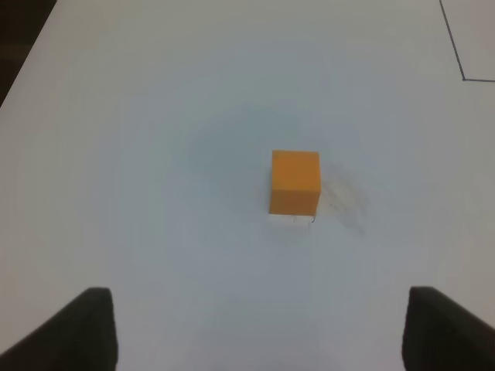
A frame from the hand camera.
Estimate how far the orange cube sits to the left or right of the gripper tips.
Right 0.034 meters
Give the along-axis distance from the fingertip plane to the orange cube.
0.243 meters
